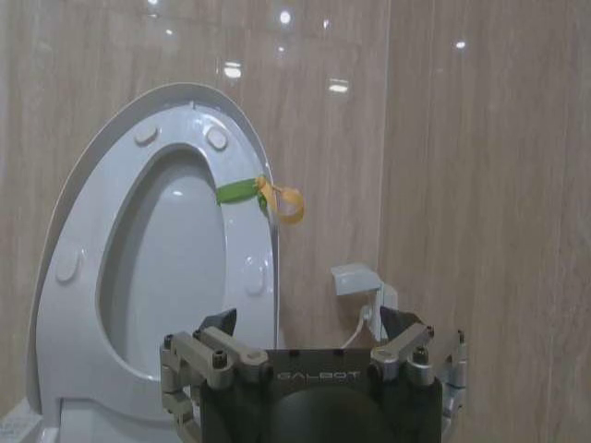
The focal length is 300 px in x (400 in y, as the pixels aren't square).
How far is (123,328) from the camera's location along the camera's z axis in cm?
50.7

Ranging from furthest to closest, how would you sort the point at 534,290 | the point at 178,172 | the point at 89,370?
the point at 178,172 → the point at 89,370 → the point at 534,290

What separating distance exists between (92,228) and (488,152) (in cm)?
63.7

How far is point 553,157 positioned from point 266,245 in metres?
0.39

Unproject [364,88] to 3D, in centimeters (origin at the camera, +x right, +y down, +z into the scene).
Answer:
(18.8, -29.8, 86.8)

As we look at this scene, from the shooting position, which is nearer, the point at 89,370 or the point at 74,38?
the point at 89,370

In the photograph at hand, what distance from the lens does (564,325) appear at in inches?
12.31

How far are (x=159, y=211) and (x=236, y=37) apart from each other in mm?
475

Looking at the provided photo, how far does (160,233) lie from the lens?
0.55 meters

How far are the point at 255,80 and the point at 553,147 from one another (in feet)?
2.27

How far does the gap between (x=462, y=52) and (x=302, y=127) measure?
1.410ft

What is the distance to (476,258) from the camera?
0.45m

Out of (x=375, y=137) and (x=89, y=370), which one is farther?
(x=375, y=137)

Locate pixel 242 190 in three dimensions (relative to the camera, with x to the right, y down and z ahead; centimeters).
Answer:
(-9.9, -4.4, 51.7)

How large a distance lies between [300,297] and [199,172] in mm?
404

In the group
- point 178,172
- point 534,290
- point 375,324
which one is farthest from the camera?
point 375,324

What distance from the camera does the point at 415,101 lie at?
696 mm

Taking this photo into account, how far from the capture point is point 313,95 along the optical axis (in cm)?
85.5

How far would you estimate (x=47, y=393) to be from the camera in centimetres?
43.5

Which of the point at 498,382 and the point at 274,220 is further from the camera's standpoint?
the point at 274,220

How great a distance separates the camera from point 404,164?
0.73 metres

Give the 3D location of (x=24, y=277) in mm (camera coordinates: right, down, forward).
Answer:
(-699, 102, 744)

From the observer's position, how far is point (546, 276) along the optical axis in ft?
1.11
